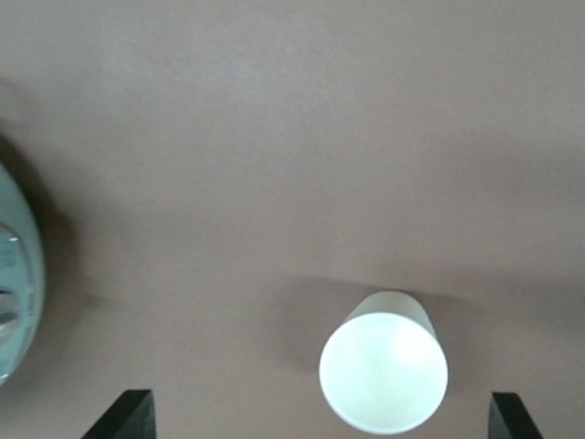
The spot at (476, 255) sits 395 millimeters from the camera.
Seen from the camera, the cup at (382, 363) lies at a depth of 337 millimeters.
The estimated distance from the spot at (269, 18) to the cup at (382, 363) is 245 millimeters.
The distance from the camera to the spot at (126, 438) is 140 millimeters.
